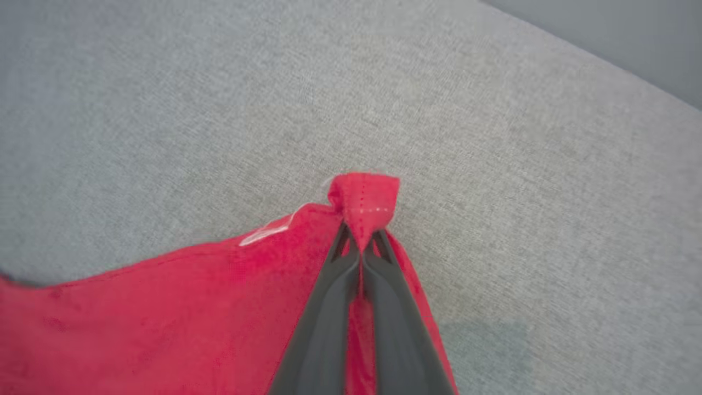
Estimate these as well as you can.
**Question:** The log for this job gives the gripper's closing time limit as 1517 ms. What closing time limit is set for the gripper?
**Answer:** 1517 ms

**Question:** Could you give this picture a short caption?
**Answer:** A gripper pinches a bit of red material above a grey surface.

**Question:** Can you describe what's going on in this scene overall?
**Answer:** Dark gripper fingers reach in from the bottom edge and meet at a bunched-up piece of thin, bright red material. The material spreads out toward the lower left over a grey, fabric-like surface. A plain, smoother grey area shows in the top right corner.

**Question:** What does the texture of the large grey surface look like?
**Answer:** Finely speckled, like woven fabric

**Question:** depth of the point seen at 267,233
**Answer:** 5.6 inches

